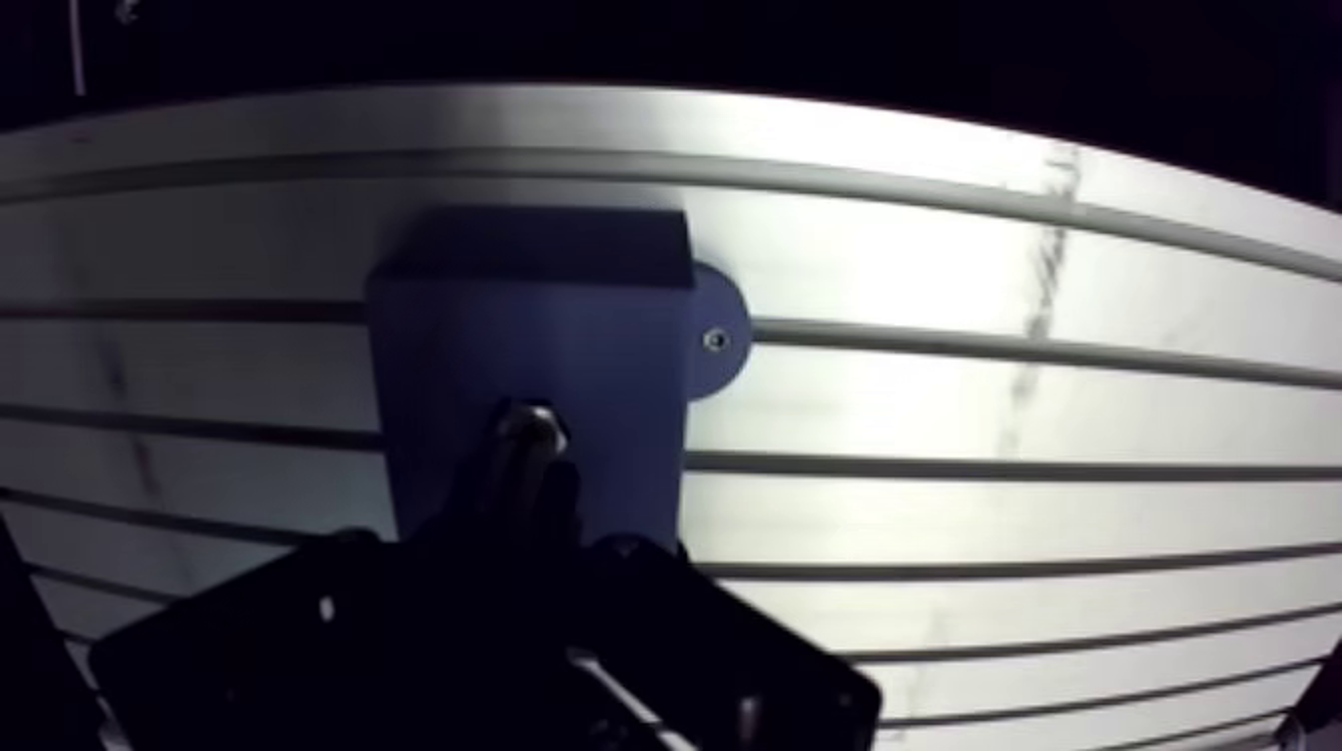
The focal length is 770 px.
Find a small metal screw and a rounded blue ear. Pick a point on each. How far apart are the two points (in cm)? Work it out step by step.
Small metal screw: pixel (715, 340), depth ≈ 23.6 cm
Rounded blue ear: pixel (733, 300), depth ≈ 22.8 cm
Gap across the image ≈ 1.2 cm
Depth gap = 23.6 - 22.8 = 0.8 cm
Distance = sqrt(gap across the image^2 + depth gap^2) = sqrt(1.2^2 + 0.8^2) = 1.4 cm
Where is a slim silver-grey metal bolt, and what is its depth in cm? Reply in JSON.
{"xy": [534, 428], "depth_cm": 17.3}
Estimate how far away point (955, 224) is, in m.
0.224
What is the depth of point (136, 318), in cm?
23.9
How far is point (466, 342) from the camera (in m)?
0.168
